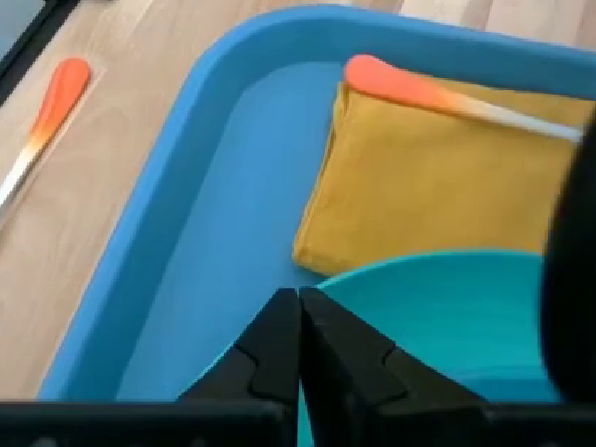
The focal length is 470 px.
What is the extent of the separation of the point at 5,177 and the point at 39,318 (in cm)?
7.9

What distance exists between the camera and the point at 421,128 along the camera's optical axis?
0.226 meters

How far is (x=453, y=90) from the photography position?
9.17 inches

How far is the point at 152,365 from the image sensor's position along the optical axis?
0.603ft

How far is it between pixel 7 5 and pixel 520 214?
309 mm

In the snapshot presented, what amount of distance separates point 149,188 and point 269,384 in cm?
14.7

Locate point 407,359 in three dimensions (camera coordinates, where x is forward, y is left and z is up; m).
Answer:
(0.072, -0.016, -0.020)

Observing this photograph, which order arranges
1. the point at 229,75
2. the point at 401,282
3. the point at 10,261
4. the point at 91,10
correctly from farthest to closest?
the point at 91,10 → the point at 229,75 → the point at 10,261 → the point at 401,282

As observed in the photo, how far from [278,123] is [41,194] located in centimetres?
12.2

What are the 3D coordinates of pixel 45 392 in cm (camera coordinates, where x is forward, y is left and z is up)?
(15.7, 9.0, -6.0)

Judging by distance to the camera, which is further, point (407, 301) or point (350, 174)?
point (350, 174)

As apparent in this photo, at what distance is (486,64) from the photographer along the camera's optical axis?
0.771 feet

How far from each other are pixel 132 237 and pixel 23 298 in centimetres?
6.3

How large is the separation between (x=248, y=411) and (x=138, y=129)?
22.3 centimetres

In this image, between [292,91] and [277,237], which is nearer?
[277,237]

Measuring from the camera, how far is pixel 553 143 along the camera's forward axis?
0.734 ft

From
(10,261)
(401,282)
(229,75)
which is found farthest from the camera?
(229,75)

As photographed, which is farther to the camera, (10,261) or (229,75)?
(229,75)

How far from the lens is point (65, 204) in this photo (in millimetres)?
215

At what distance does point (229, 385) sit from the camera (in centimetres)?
6.1

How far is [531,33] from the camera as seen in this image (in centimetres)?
26.6

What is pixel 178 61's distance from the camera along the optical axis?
25.3 cm

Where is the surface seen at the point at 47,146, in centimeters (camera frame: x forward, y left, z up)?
(22.8, 12.9, 4.0)
